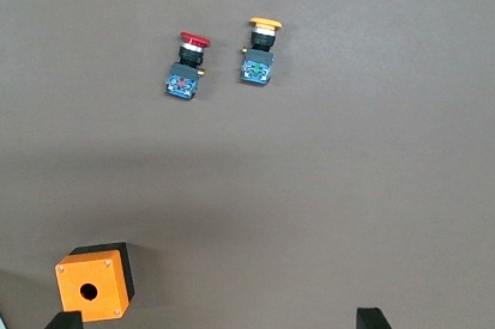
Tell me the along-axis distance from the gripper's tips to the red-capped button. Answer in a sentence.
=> That'd be 414 mm.
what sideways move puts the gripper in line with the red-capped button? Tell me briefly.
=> Looks like 57 mm left.
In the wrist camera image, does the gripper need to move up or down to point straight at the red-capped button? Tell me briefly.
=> Up, in the image.
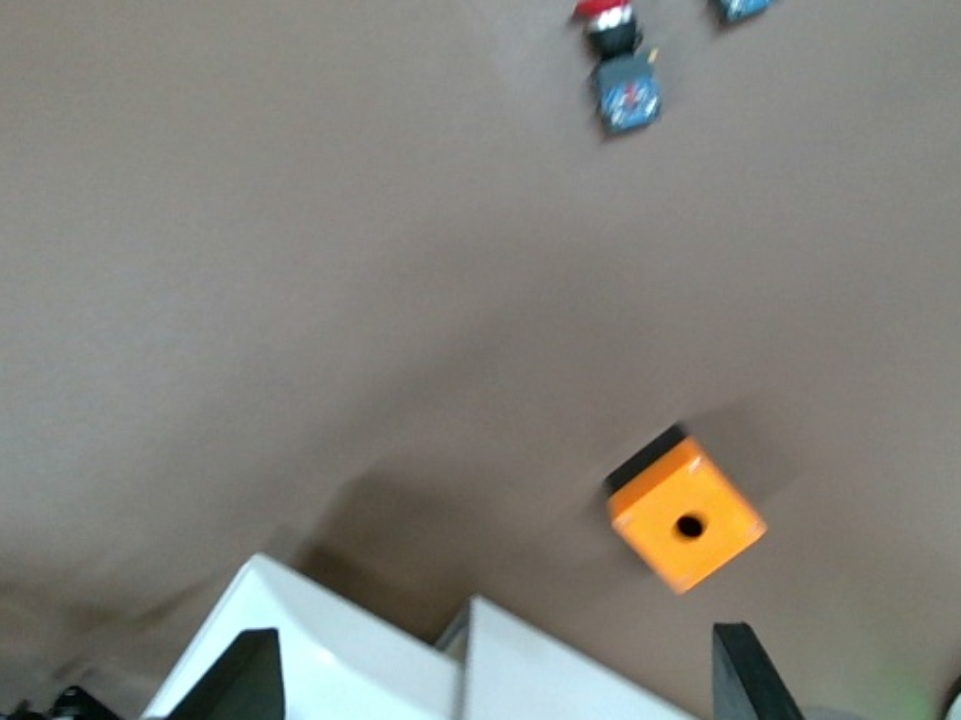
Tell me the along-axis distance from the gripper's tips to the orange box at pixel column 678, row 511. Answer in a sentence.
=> That'd be 318 mm.
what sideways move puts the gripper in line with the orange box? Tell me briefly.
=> Looks like 102 mm right.
